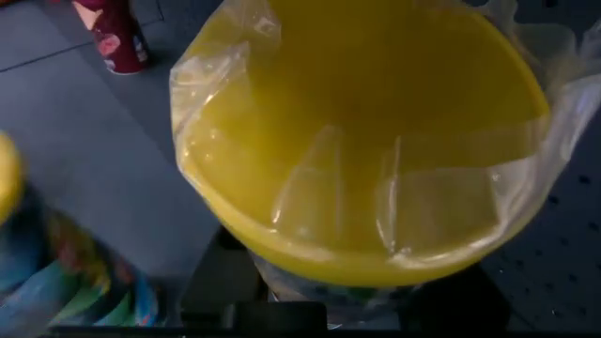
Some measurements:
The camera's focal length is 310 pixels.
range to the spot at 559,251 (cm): 22.7
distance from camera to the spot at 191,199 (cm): 33.8
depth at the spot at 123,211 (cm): 32.5
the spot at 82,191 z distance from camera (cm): 33.6
